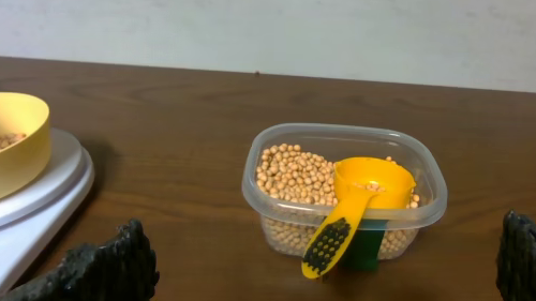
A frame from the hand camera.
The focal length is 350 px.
Depth-wise, along the approach, the yellow scoop located at 359,171 lies in front of the fingers by 0.196 metres.
From the fingertips, the distance to the scale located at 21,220 comes to 0.287 metres.
The depth of the container located at 291,220 is 0.238 metres.
Measured from the fingertips, the pale yellow bowl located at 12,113 is 0.351 metres away.
